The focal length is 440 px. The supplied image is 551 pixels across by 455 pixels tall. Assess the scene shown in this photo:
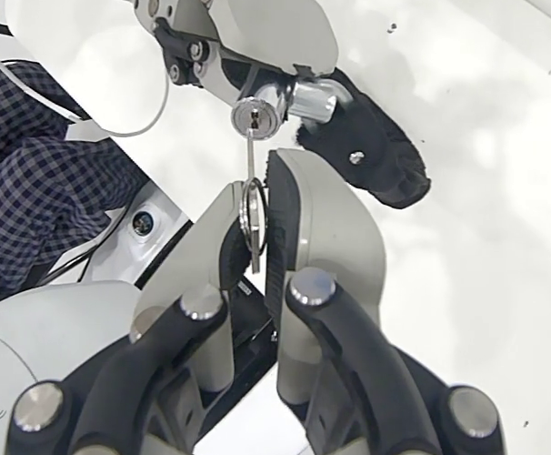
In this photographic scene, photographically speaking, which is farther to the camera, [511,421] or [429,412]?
[511,421]

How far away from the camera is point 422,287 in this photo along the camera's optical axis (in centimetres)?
42.0

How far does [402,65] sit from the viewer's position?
0.39m

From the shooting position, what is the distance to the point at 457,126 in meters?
0.38

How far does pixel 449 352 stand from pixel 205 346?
0.39 meters

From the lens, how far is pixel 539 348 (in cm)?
38.8

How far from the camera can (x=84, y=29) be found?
52.4 centimetres

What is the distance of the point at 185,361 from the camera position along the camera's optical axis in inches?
3.13

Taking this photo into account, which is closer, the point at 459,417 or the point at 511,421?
the point at 459,417

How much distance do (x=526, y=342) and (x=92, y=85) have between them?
558 mm

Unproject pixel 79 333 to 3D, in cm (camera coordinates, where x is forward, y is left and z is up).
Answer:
(42.6, 19.3, -10.4)

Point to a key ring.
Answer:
(251, 201)

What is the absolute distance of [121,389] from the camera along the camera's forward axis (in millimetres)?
71

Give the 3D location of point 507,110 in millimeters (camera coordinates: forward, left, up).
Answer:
(360, -196, 97)

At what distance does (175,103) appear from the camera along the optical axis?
0.49 m

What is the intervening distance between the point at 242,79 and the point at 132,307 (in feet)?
1.22

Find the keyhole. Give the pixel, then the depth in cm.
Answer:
[254, 115], 15.5 cm

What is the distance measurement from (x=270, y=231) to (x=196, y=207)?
0.40 m

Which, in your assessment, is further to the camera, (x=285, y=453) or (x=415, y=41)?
(x=285, y=453)
